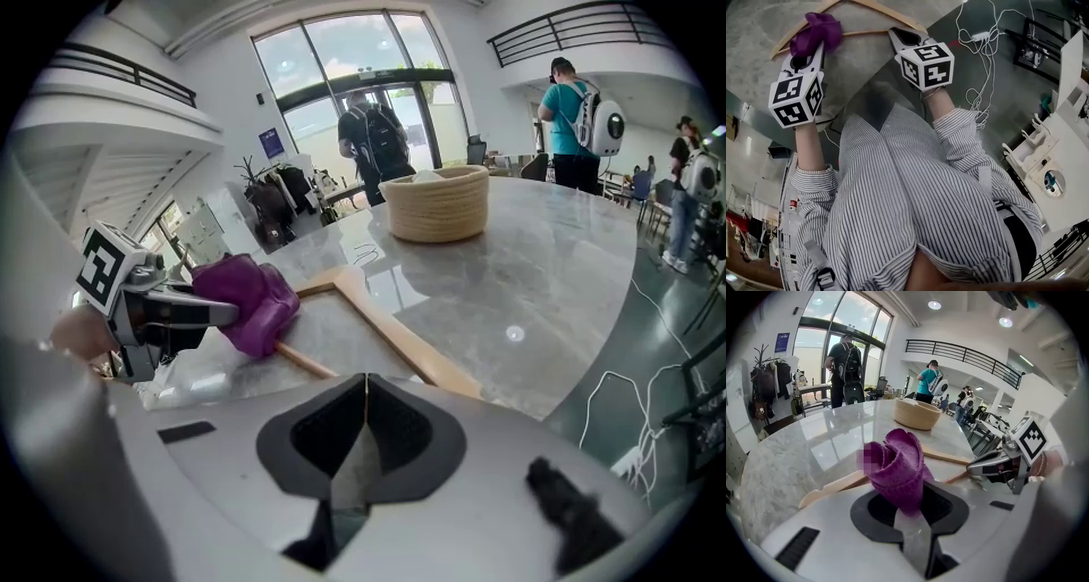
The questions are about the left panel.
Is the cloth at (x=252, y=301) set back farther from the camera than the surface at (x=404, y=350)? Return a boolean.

True

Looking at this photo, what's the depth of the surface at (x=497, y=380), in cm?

9.0 centimeters.

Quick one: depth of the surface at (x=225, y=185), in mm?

1862 millimeters.

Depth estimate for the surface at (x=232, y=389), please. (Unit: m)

0.149 meters.

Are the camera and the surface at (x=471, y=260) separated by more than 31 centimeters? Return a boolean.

False

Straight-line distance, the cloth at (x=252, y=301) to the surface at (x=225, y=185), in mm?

2994 millimeters.

